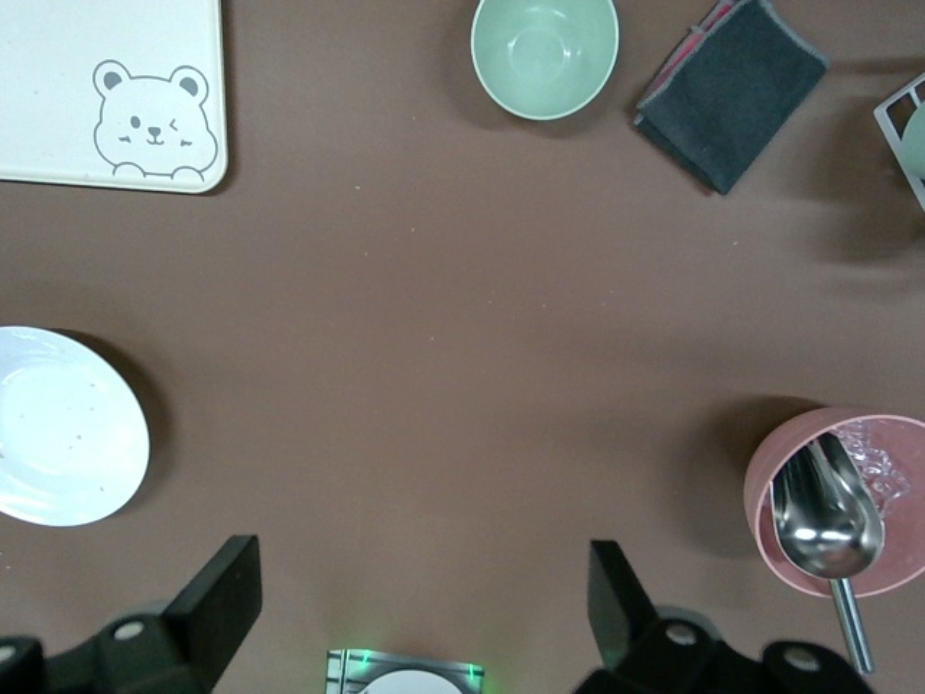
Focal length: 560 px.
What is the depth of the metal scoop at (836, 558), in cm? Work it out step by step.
Physical size: about 7.8 cm
Edge pixels: (809, 572), (883, 534)
Size in the image = sqrt((883 - 809)^2 + (572 - 534)^2) = 83 px
Depth = focal length * physical size / size in the image = 560 * 7.8 / 83 = 52.6 cm
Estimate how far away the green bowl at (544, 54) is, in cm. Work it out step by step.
Physical size: about 11.8 cm
Edge pixels: (473, 60), (614, 60)
Size in the image = 614 - 473 = 141 px
Depth = focal length * physical size / size in the image = 560 * 11.8 / 141 = 46.9 cm
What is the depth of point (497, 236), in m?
0.548
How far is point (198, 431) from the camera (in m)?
0.611
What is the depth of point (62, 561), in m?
0.660
